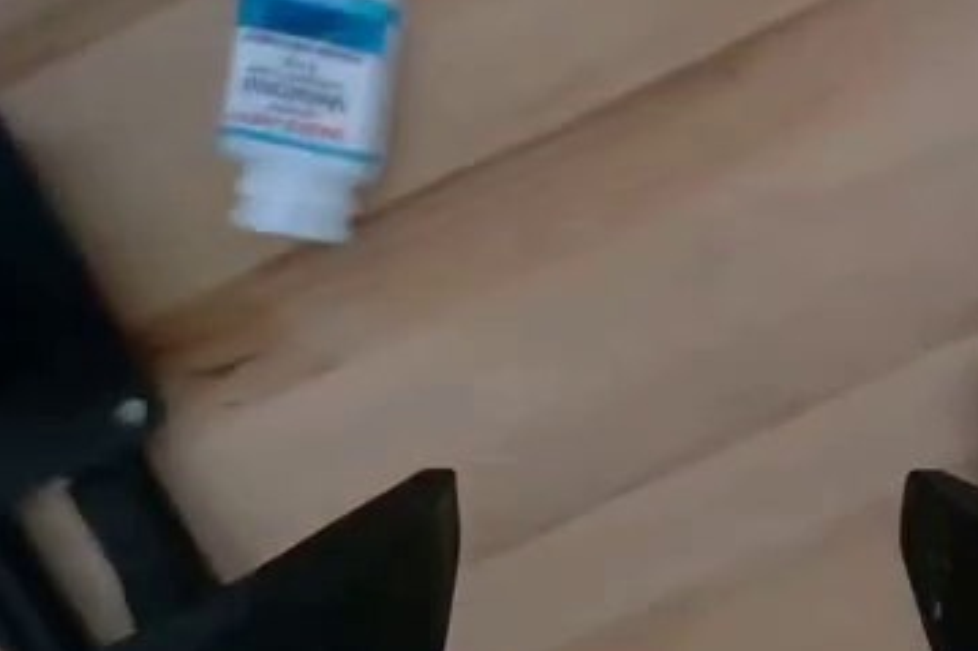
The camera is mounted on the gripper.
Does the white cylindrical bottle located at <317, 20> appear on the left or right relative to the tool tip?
That's left.
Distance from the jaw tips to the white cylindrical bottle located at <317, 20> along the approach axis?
19.7 centimeters.
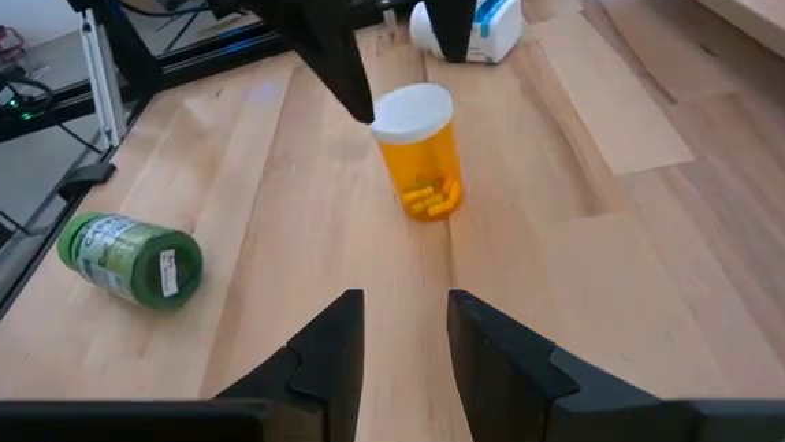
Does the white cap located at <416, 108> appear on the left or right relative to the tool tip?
That's right.
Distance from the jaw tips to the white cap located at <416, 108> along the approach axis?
13.5 centimeters.
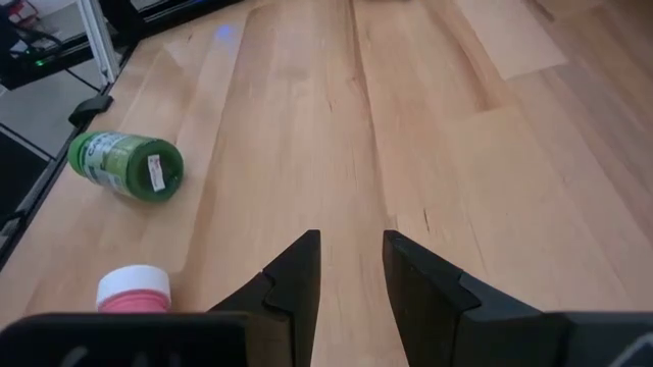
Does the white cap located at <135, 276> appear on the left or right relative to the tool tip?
That's left.
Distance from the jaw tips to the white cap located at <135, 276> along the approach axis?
5.9 centimeters.
